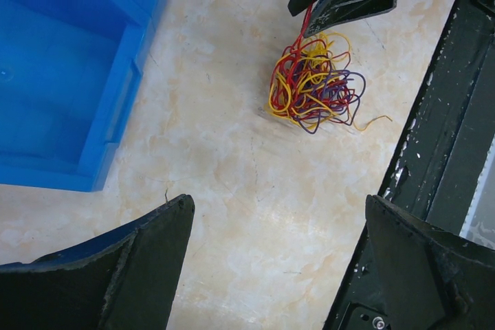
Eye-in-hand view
- the blue bin at (66, 47) forward separation from the jaw tips along the gripper's axis: 179 millimetres
- the blue bin at (66, 47) L/R of the fingertips: Left
